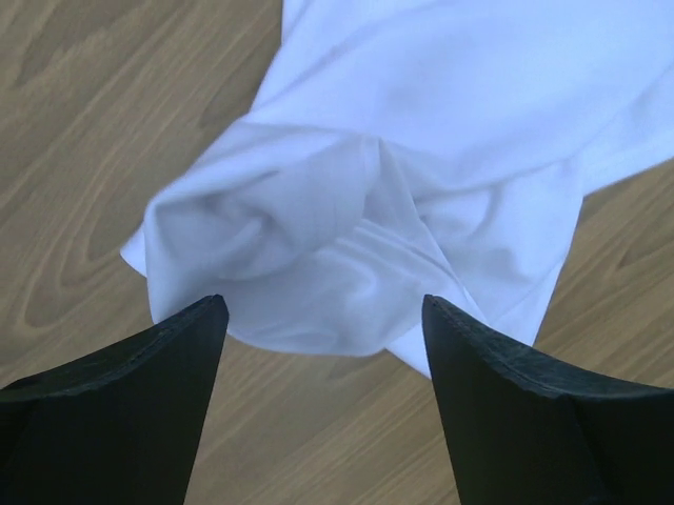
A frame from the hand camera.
To line the gripper up with the white cloth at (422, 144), it needs to move 44 millimeters to the right.
The white cloth is at a depth of 188 millimeters.
